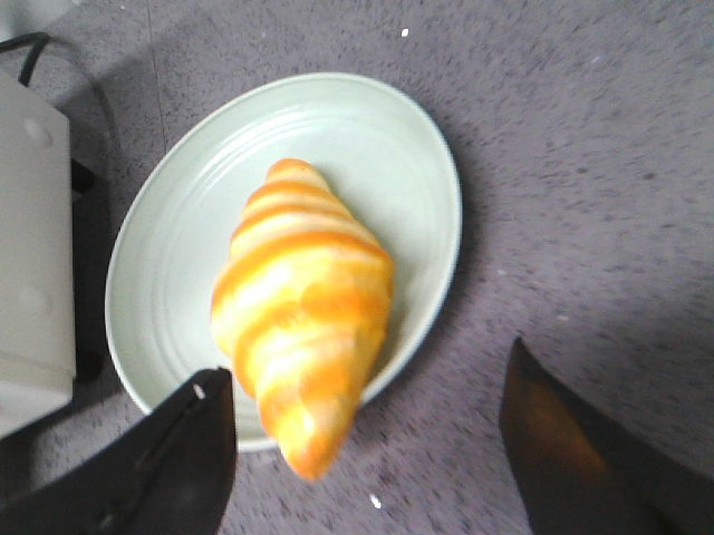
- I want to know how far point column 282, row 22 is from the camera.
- About 377 millimetres.
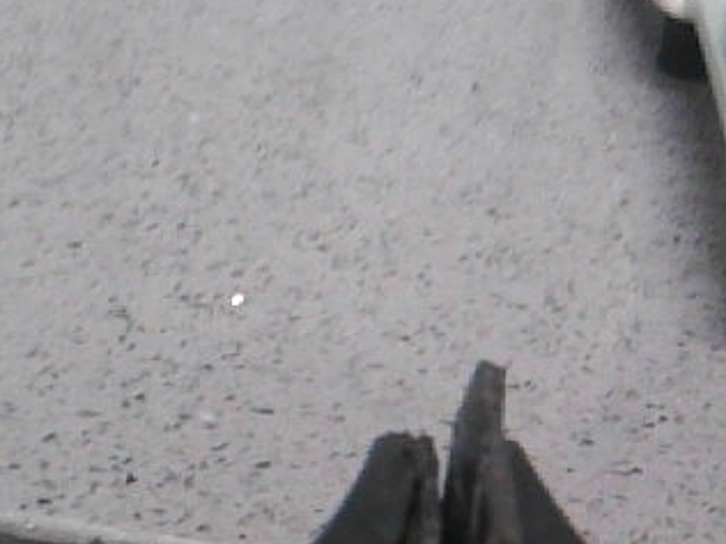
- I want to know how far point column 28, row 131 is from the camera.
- About 291 millimetres.
